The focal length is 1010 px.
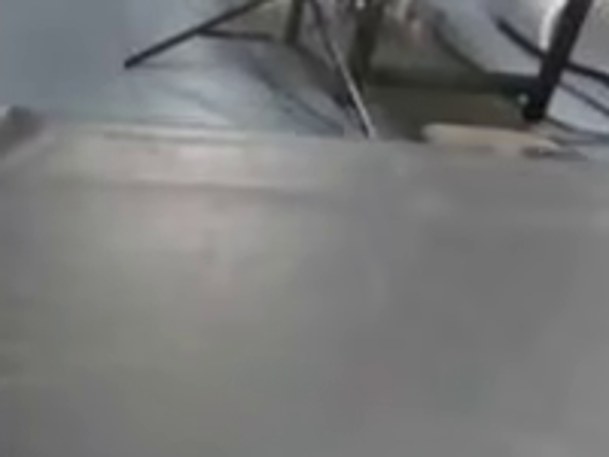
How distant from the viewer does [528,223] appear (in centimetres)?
44.0

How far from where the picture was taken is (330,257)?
1.263ft

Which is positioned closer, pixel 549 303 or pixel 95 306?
pixel 95 306

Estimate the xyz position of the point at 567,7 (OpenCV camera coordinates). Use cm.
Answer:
(59.0, -49.3, 242.3)

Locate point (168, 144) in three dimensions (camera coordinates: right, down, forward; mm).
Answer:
(-58, -34, 425)

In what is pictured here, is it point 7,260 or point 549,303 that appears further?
point 549,303

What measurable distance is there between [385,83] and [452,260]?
6.942 ft

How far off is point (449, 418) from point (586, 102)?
251.2 cm

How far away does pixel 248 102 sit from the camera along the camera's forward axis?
2.313 meters

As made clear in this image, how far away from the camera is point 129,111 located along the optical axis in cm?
216.0

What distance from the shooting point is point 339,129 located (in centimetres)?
229.0

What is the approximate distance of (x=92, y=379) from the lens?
299 mm

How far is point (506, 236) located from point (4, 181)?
0.205 meters

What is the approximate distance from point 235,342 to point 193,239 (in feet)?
0.188

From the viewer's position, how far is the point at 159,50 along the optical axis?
2342 mm

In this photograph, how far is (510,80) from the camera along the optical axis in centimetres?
258.5

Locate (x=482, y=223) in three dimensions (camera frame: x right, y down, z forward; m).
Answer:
(0.073, -0.001, 0.431)

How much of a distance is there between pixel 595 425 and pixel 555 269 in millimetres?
89

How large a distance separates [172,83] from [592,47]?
47.72 inches

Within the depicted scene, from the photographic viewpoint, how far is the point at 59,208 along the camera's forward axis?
367 millimetres
